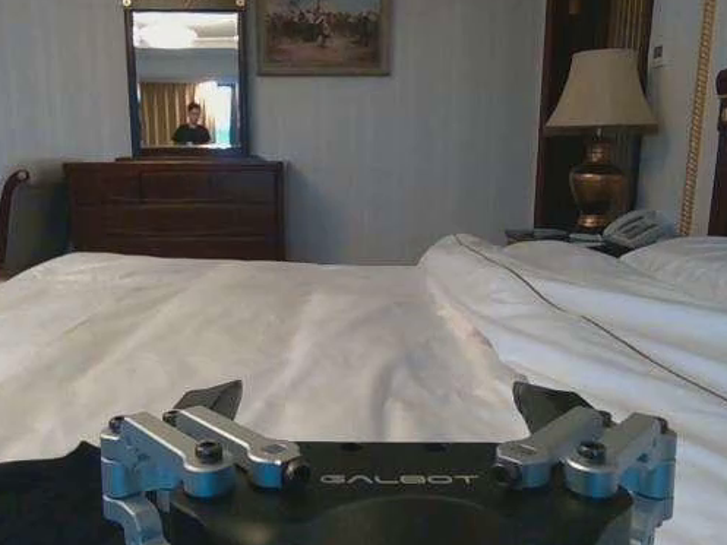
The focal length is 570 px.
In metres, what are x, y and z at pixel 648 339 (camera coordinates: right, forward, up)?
(0.363, 0.736, -0.086)

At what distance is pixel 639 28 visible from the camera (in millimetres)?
2383

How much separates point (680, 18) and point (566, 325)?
1.921 meters

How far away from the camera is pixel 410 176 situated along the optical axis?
11.776 ft

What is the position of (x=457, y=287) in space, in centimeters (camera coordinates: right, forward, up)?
(20.2, 124.8, -3.1)

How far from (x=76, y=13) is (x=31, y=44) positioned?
0.326m

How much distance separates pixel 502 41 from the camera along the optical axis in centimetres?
345.2

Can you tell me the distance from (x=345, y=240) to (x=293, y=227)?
34.3 cm

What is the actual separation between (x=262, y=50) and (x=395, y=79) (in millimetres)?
814

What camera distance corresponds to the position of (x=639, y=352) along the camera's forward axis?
71.0 centimetres

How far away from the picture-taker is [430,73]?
3.464 m

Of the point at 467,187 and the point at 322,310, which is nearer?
the point at 322,310

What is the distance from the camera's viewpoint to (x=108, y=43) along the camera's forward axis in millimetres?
3297

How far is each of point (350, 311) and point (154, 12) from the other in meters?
2.962

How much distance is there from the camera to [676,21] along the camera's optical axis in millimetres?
2168

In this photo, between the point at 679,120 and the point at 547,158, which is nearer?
the point at 679,120

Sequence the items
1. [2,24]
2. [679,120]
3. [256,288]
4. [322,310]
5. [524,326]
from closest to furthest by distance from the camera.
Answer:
[524,326], [322,310], [256,288], [679,120], [2,24]

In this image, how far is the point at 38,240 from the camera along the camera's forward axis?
307.9cm

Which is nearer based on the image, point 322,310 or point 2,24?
point 322,310

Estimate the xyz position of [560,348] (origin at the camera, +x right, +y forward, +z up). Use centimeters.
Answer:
(25.3, 74.0, -9.7)

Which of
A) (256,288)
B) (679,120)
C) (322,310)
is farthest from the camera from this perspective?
(679,120)

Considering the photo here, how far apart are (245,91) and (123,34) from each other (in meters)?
0.778

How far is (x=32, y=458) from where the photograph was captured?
58.1 centimetres
